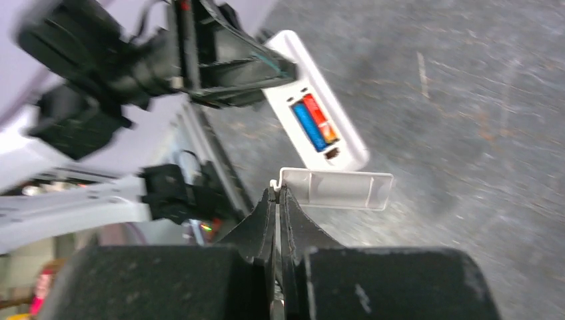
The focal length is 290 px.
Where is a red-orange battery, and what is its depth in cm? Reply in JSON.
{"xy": [328, 133], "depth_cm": 22.6}
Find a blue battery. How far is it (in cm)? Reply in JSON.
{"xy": [299, 108], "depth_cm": 23.3}
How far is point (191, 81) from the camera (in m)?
0.237
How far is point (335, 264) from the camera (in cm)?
3.3
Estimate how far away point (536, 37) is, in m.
0.289
